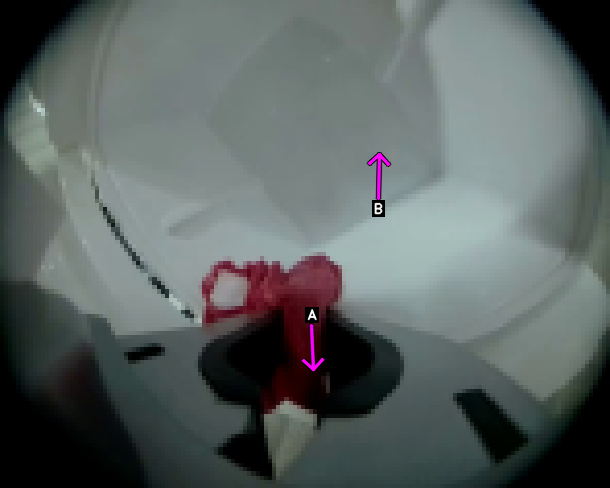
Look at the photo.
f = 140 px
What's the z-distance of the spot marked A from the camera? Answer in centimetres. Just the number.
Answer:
6.0
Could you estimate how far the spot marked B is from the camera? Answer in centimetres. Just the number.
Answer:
14.0
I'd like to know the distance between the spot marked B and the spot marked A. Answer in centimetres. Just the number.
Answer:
20.1
